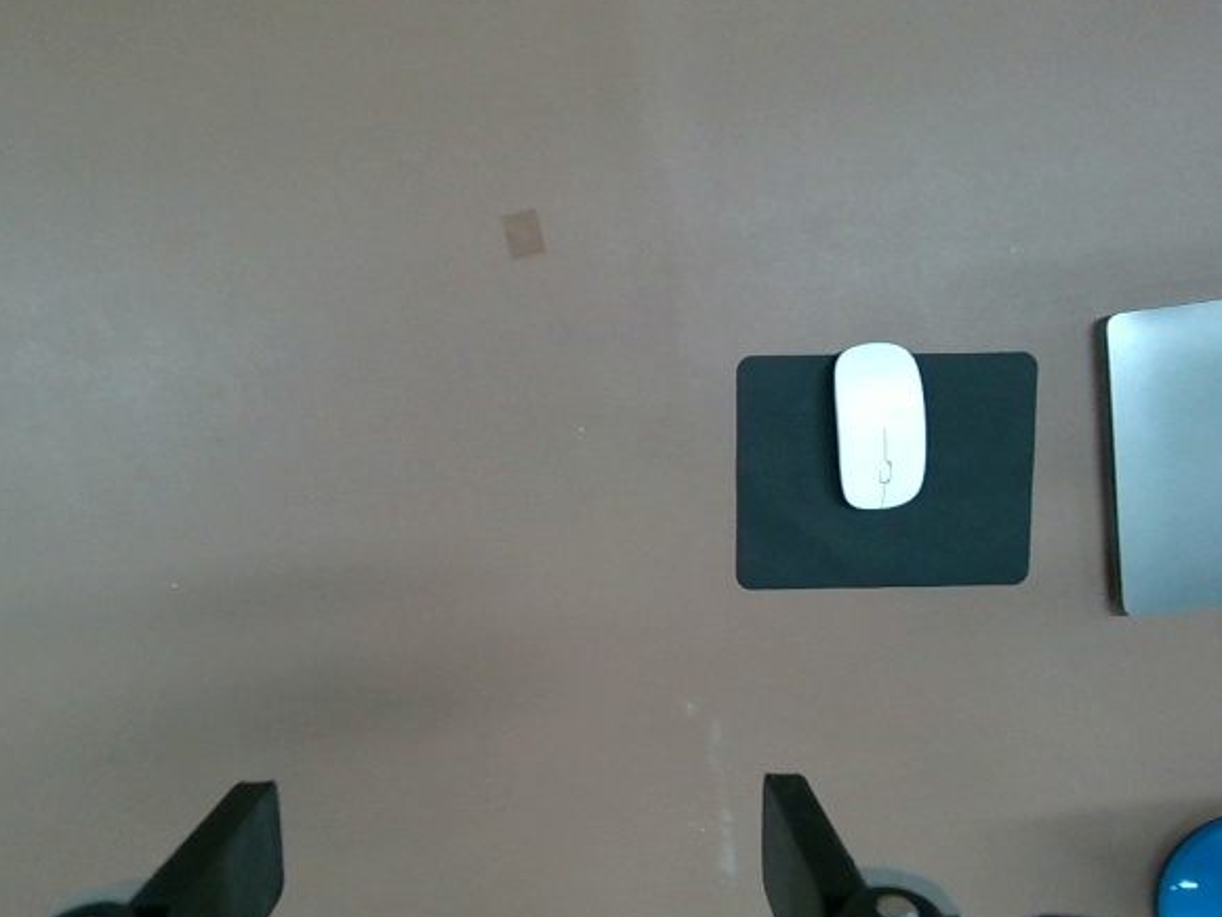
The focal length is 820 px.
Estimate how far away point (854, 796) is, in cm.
59.0
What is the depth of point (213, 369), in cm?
55.9
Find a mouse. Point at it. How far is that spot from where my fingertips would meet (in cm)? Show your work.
Where the fingertips would meet: at (525, 792), depth: about 16.4 cm
Mouse: at (880, 425), depth: about 54.2 cm
Forward = object depth - fingertip depth = 54.2 - 16.4 = 37.8 cm
Right of the fingertips: about 21.3 cm
Down from the fingertips: about -10.1 cm
Distance = sqrt(forward^2 + right^2 + down^2) = sqrt(37.8^2 + 21.3^2 + (-10.1)^2) = 44.5 cm
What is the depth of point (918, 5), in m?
0.532
